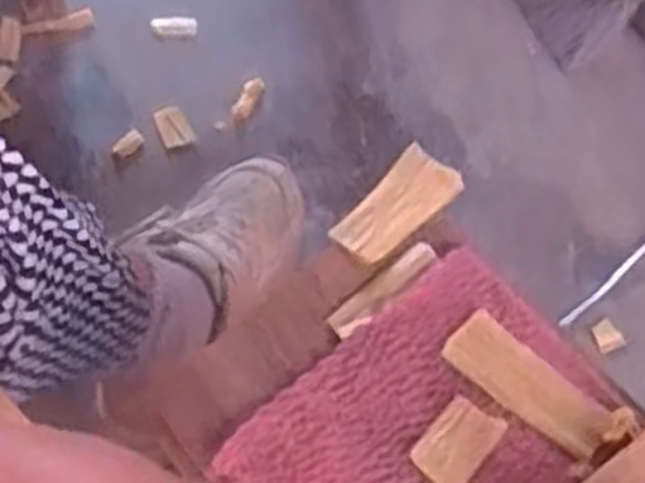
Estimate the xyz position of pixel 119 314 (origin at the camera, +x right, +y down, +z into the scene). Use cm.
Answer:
(-11.5, 4.1, 56.3)

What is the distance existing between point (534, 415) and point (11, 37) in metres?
0.653

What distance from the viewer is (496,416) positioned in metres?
0.416

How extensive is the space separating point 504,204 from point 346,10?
0.266 metres

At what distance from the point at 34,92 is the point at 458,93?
378mm

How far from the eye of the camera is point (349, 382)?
42.1cm

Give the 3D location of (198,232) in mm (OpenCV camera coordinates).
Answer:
(-89, -6, 720)

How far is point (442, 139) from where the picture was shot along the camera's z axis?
0.888m

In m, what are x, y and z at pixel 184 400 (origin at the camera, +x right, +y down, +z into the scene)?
(-0.057, 0.066, 0.416)

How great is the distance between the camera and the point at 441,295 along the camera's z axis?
1.450 ft

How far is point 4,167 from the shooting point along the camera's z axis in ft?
1.366

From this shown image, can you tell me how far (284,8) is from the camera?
98.3cm

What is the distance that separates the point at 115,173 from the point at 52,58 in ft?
0.438

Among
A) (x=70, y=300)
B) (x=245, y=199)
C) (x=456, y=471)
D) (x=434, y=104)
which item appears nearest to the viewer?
(x=456, y=471)

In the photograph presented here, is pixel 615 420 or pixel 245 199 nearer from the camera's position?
pixel 615 420

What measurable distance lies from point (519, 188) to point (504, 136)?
0.048 metres

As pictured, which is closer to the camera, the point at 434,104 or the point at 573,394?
the point at 573,394

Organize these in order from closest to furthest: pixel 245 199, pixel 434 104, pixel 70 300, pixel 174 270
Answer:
pixel 70 300
pixel 174 270
pixel 245 199
pixel 434 104

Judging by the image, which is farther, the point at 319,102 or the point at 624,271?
the point at 319,102

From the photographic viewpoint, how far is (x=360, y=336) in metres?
0.431

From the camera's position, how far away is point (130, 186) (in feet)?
2.789

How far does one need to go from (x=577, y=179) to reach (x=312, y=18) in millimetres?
301

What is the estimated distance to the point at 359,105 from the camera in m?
0.924
